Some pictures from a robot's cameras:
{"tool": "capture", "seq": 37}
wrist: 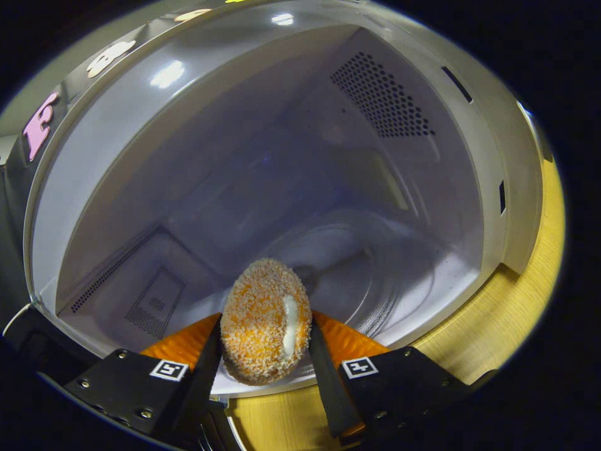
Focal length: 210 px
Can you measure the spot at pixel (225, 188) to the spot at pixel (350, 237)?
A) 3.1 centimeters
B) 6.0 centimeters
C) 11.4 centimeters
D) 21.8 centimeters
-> D) 21.8 centimeters
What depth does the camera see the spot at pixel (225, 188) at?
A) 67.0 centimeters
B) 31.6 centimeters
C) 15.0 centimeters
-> B) 31.6 centimeters
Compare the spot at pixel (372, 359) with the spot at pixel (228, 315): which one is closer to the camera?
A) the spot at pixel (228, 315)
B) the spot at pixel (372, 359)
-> B) the spot at pixel (372, 359)
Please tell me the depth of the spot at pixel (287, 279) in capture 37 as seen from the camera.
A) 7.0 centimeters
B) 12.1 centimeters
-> B) 12.1 centimeters
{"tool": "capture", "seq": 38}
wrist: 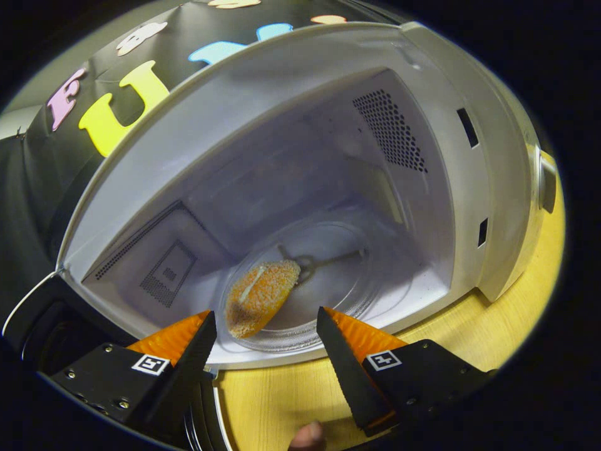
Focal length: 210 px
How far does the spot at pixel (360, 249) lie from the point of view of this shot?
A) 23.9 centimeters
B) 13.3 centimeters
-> A) 23.9 centimeters
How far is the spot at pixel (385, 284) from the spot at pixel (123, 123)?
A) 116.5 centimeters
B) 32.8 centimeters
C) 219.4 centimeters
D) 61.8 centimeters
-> D) 61.8 centimeters
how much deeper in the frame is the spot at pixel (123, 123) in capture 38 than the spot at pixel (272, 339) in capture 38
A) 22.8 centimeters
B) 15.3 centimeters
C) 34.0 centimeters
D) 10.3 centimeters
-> D) 10.3 centimeters
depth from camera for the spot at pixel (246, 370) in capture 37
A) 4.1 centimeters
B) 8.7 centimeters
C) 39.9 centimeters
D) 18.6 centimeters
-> B) 8.7 centimeters
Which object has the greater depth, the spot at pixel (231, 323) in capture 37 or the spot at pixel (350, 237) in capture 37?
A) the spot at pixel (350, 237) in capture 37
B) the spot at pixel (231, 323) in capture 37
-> A) the spot at pixel (350, 237) in capture 37
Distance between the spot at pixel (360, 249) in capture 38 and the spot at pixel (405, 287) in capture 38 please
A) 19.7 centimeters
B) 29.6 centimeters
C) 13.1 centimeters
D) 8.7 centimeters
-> D) 8.7 centimeters
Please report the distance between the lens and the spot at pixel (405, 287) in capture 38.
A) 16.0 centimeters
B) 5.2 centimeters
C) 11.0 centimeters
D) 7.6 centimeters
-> A) 16.0 centimeters
